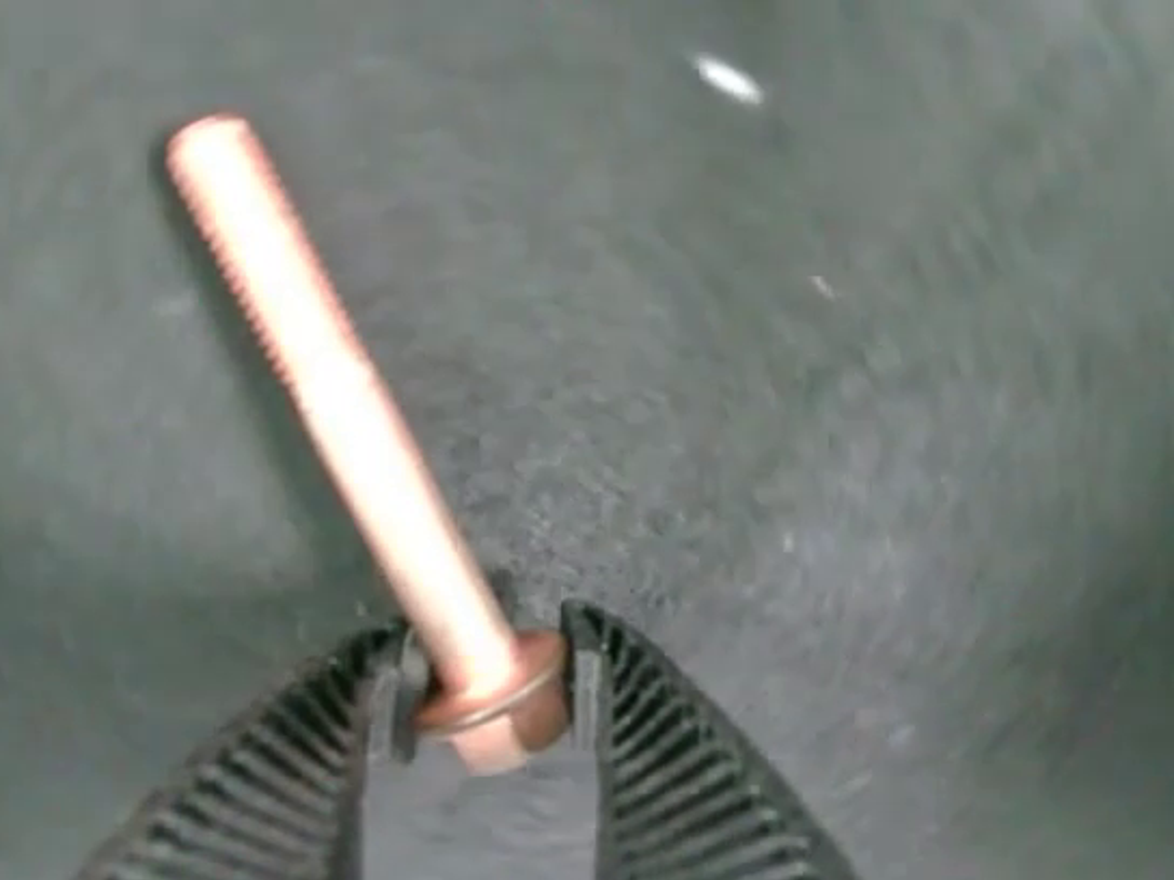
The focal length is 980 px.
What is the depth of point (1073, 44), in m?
0.102
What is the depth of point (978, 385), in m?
0.121
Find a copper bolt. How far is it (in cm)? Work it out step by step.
Pixel: (497, 702)
Edges: (236, 118), (523, 757)
Span in pixels = √((523 − 236)² + (757 − 118)²) = 700 px
Real span ≈ 7.9 cm
Depth = focal length × real span / span in pixels = 980 × 7.9 / 700 = 11.1 cm
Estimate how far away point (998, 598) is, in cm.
13.7
